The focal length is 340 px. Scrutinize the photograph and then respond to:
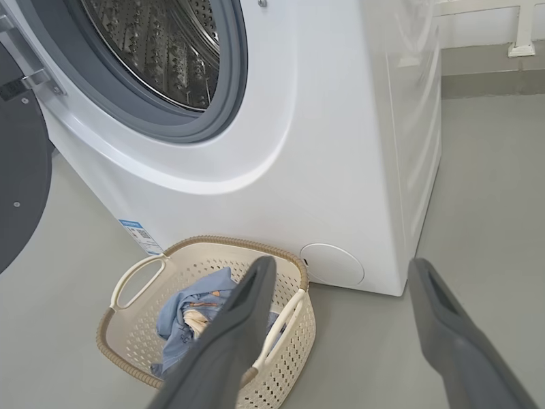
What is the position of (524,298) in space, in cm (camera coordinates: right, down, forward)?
(35.5, 13.5, 42.5)

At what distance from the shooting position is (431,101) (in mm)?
534

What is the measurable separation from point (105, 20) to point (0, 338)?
26.34 inches

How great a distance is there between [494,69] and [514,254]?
2.002 feet

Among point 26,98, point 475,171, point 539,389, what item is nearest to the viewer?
point 539,389

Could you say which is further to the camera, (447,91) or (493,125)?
(447,91)

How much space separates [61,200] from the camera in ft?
4.065

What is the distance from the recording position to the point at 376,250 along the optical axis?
43.4 centimetres

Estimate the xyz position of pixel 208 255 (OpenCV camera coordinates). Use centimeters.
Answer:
(-10.4, 8.6, 59.3)

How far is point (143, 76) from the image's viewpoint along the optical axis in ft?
1.817

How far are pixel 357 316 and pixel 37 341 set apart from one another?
62.3 centimetres

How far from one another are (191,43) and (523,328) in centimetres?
63.8

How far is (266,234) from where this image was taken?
1.727 ft

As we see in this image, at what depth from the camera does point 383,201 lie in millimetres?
375

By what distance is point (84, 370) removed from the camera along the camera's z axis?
24.42 inches

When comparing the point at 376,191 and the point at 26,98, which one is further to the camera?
the point at 26,98

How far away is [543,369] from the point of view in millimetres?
351

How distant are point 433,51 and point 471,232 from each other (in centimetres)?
31.2

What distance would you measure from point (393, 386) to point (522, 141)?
0.623 m

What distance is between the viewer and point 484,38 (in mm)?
935

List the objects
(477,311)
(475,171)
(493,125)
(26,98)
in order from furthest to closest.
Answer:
1. (493,125)
2. (475,171)
3. (26,98)
4. (477,311)

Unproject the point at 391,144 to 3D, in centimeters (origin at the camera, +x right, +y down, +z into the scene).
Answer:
(12.8, -6.5, 35.4)
